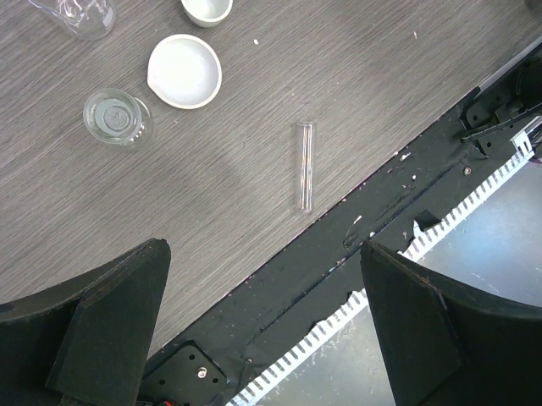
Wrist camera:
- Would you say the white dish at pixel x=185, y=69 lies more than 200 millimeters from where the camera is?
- yep
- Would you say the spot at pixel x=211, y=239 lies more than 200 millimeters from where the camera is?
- yep
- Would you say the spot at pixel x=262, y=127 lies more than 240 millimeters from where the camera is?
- yep
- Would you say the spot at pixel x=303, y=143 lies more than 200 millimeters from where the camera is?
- yep
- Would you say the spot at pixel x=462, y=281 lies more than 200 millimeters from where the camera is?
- yep
